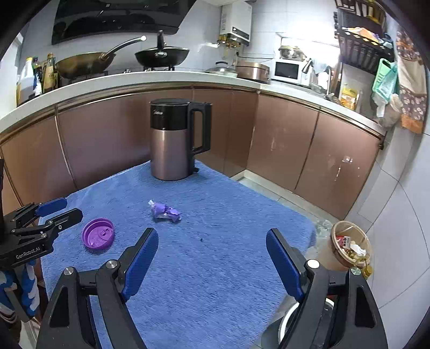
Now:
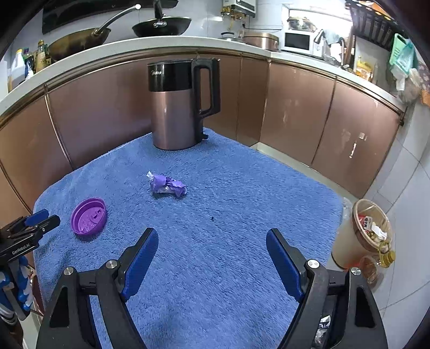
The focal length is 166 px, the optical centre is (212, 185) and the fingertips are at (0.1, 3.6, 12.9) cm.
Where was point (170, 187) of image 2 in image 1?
[168, 214]
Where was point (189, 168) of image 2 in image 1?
[183, 198]
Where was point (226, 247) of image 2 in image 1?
[212, 261]
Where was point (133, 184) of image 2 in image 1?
[136, 208]
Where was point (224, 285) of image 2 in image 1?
[211, 289]
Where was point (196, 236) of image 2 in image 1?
[188, 253]
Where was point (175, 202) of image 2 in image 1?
[171, 226]
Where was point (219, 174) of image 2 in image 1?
[207, 204]
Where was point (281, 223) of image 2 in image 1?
[257, 244]
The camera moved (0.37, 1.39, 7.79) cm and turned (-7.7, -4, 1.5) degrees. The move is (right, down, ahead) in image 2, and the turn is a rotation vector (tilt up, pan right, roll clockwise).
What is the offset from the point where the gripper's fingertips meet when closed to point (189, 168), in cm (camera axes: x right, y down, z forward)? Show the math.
Same point in image 1: (183, 198)
Lens distortion: small
Without the rotation = (183, 198) rotated by (7.7, 4, -1.5) degrees = (195, 176)
Disparity in y = 176 - 168 = 8 px, too small to triangulate
Depth by eye ≈ 36.9 cm
Right of the camera = (x - centre x) · depth / focal length = (189 - 212) · 36.9 / 166 = -5.1 cm
Down from the camera = (y - centre y) · depth / focal length = (168 - 185) · 36.9 / 166 = -3.8 cm
Offset = (right, down, depth) - fingertips = (-5.1, -3.8, 36.9) - (0.1, 3.6, 12.9) = (-5.2, -7.4, 24.0) cm
Between the fingers? no
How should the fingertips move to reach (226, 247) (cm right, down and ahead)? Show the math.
Same point in image 1: (212, 261)
Lens distortion: too large to triangulate
Depth by eye ≈ 23.0 cm
Right of the camera ≈ 2.0 cm
Down from the camera ≈ 9.0 cm
Offset = (right, down, depth) - fingertips = (2.0, 9.0, 23.0) - (0.1, 3.6, 12.9) = (1.9, 5.4, 10.1) cm
Between the fingers? no
